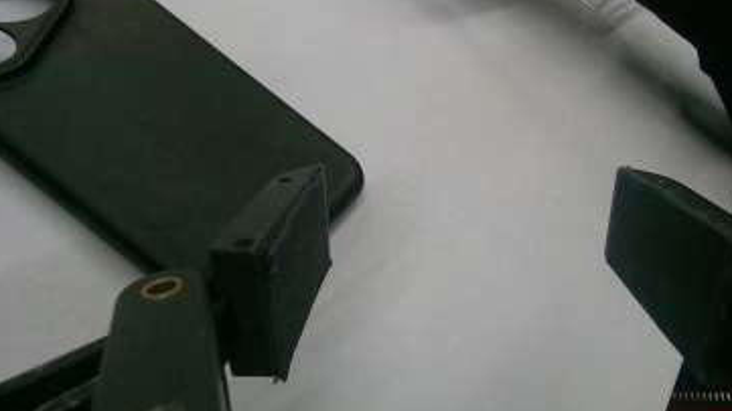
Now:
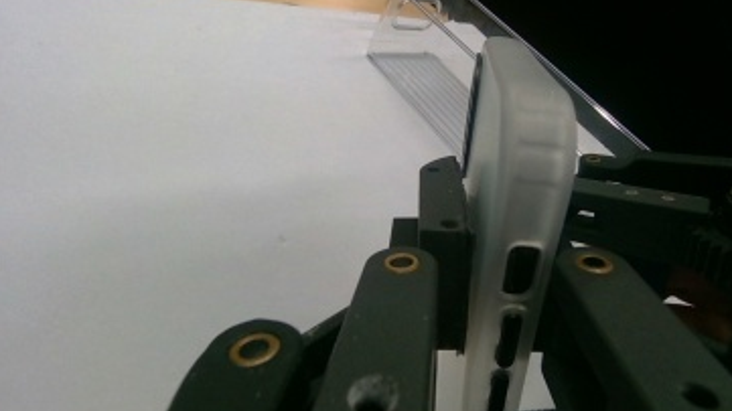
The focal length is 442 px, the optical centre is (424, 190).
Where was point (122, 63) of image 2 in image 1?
out of view
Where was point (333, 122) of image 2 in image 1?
out of view
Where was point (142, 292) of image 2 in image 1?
[316, 15]
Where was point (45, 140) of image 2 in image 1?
out of view
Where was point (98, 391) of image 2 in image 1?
[323, 74]
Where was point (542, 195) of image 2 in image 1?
moved
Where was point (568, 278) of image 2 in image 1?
on the gripper
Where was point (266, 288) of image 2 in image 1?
[400, 18]
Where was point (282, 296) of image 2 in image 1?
[414, 24]
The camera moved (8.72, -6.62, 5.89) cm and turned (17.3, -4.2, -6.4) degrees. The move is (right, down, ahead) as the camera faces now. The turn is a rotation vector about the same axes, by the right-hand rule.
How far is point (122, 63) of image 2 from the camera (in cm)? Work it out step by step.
Match in image 1: out of view, so can't triangulate
Depth ~ 27.2 cm
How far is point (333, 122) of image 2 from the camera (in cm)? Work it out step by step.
Match in image 1: out of view, so can't triangulate
Depth ~ 32.1 cm
